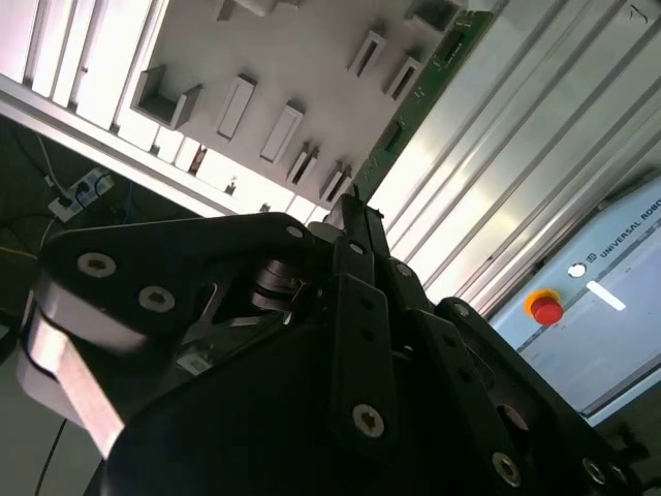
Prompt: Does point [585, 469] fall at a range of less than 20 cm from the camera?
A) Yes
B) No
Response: A

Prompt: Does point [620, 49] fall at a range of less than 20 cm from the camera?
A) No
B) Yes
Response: A

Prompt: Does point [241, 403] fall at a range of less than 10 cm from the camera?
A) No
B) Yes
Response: B

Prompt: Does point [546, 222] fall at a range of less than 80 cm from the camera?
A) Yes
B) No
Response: A

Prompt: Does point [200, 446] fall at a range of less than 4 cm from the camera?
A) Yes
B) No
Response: B

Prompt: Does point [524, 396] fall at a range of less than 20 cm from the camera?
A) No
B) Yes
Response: B

